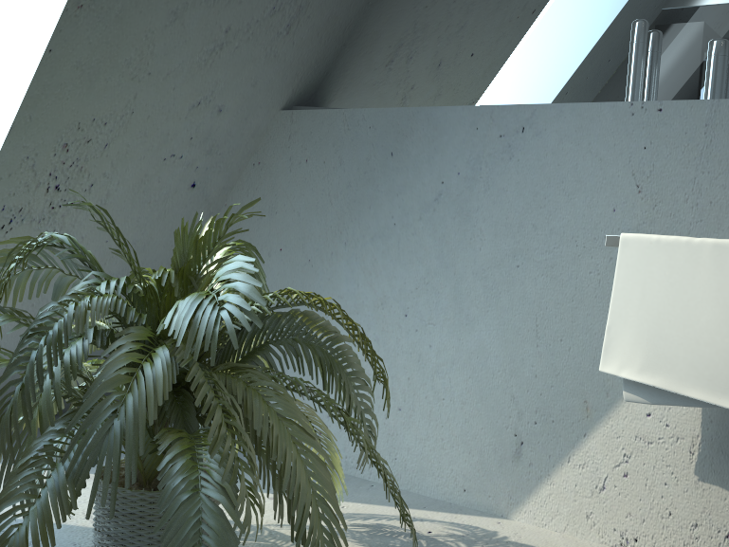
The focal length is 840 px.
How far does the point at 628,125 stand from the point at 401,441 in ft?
3.94

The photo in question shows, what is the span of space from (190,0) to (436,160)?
2.81 feet

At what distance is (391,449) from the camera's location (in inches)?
108

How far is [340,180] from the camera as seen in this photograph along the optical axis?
283 cm

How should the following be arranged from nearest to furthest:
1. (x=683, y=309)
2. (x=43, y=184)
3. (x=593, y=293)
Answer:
(x=683, y=309) → (x=593, y=293) → (x=43, y=184)

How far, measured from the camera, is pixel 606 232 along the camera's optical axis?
230 cm

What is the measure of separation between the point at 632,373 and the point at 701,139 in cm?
63

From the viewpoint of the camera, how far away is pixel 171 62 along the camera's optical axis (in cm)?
251

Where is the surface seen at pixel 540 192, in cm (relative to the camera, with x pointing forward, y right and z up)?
(242, 51, 23)

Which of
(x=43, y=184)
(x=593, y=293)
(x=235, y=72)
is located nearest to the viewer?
(x=593, y=293)

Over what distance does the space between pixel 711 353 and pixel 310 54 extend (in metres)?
1.65

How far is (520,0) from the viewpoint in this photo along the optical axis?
2568 millimetres

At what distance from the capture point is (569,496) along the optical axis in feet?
7.80

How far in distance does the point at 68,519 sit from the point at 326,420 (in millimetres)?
910

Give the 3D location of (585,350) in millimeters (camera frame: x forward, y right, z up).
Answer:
(2344, 621, -216)

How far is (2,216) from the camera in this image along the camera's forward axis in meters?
2.51

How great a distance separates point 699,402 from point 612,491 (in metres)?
0.44

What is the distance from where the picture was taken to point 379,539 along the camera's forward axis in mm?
2274

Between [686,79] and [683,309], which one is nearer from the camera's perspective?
[683,309]

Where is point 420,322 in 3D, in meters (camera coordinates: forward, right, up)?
(2.66, 0.18, -0.16)

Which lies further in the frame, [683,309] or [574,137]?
[574,137]

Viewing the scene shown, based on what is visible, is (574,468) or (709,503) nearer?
(709,503)

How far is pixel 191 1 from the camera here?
94.5 inches
